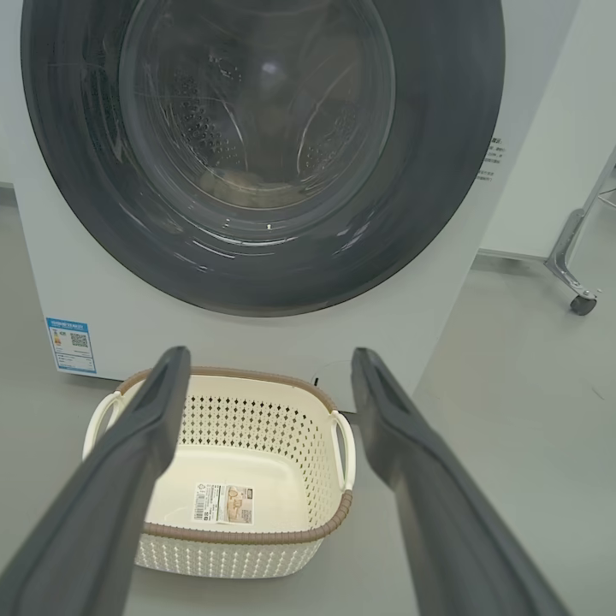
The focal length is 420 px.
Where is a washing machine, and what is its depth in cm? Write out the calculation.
Pixel: (267, 142)
Edge pixels: (18, 203), (496, 203)
Apparent size = 496 − 18 = 478 px
Actual size ≈ 59.0 cm
Depth = focal length × actual size / apparent size = 420 × 59.0 / 478 = 51.8 cm
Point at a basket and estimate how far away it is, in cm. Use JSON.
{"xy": [259, 417], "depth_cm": 61.1}
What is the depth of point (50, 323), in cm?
64.6
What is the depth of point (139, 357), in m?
0.668
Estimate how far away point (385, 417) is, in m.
0.081
